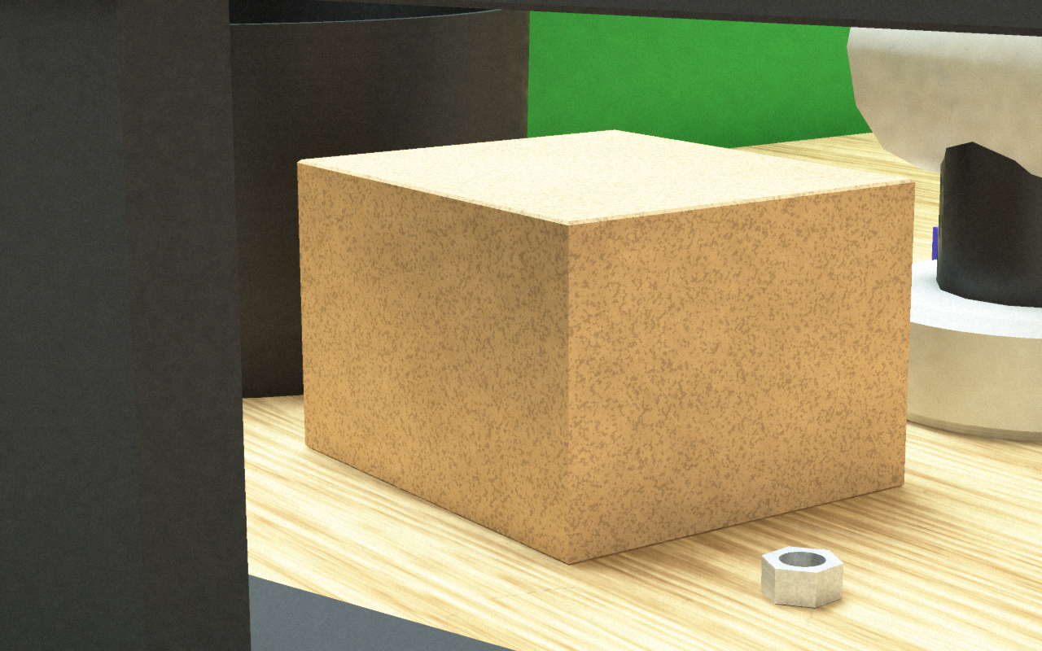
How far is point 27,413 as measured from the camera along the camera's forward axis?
369 millimetres

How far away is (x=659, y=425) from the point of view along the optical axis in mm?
499

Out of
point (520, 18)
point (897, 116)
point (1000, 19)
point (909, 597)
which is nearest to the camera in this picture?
point (1000, 19)

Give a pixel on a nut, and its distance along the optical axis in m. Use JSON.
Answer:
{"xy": [802, 577], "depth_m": 0.462}

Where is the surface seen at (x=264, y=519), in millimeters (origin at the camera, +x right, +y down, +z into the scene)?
(-65, 49, 527)

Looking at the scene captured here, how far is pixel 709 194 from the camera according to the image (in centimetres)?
51.0

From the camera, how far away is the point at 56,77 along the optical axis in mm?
349

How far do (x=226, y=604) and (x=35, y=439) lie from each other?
0.045 meters

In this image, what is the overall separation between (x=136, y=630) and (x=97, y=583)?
12mm

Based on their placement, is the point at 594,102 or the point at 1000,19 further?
the point at 594,102

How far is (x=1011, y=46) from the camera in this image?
1.897ft

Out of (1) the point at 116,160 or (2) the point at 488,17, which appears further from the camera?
(2) the point at 488,17

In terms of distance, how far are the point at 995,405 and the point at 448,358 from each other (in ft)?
0.552

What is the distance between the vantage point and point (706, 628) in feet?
1.480

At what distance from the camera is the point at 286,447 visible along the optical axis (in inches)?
23.33

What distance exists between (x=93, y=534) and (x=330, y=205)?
21.1cm

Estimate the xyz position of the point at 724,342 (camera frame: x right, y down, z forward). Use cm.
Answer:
(4.9, 0.4, 50.6)

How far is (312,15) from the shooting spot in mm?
811
